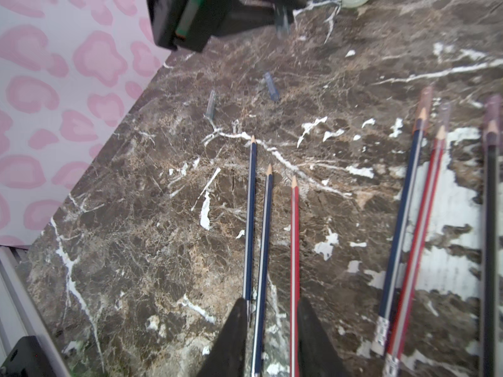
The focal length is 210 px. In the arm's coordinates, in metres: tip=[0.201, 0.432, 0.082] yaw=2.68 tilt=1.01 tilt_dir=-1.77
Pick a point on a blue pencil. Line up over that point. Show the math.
Blue pencil: pixel (247, 278)
Spot straight below the gripper: (308, 311)
Offset right in the picture ≈ -0.048 m
Offset up in the picture ≈ 0.022 m
Picture right, in the arm's axes = (cos(yaw), sin(yaw)) = (cos(2.68), sin(2.68)) = (-0.895, 0.445)
Picture up, in the arm's axes = (-sin(yaw), cos(yaw)) = (-0.445, -0.895)
Move = offset right · picture right + offset up · picture up = -0.048 · (-0.895, 0.445) + 0.022 · (-0.445, -0.895) = (0.033, -0.041) m
Goal = tip + move = (0.201, 0.432) + (0.033, -0.041) = (0.234, 0.391) m
Distance to move = √(0.033² + (-0.041)²) = 0.053 m
Already lined up (within 0.02 m)? 0.053 ≥ 0.02, so no
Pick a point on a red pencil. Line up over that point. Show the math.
Red pencil: pixel (294, 183)
Spot straight below the gripper: (308, 311)
Offset right in the picture ≈ -0.005 m
Offset up in the picture ≈ 0.099 m
Picture right, in the arm's axes = (cos(yaw), sin(yaw)) = (cos(2.68), sin(2.68)) = (-0.895, 0.445)
Picture up, in the arm's axes = (-sin(yaw), cos(yaw)) = (-0.445, -0.895)
Move = offset right · picture right + offset up · picture up = -0.005 · (-0.895, 0.445) + 0.099 · (-0.445, -0.895) = (-0.040, -0.091) m
Goal = tip + move = (0.201, 0.432) + (-0.040, -0.091) = (0.161, 0.341) m
Distance to move = √((-0.040)² + (-0.091)²) = 0.099 m
Already lined up (within 0.02 m)? 0.099 ≥ 0.02, so no
